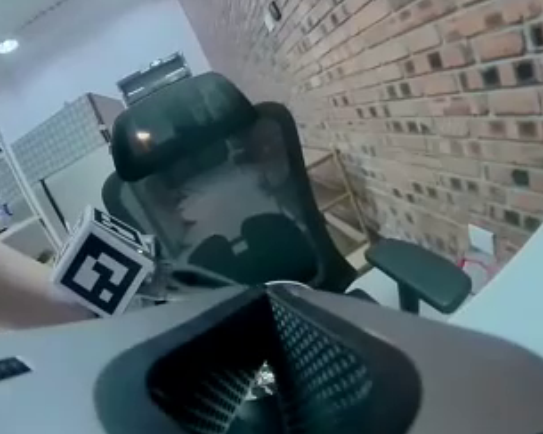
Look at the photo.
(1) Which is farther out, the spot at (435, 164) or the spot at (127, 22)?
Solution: It would be the spot at (127, 22).
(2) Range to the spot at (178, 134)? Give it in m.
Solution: Maybe 0.57 m.
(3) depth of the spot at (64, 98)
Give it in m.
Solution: Estimated at 3.32 m.
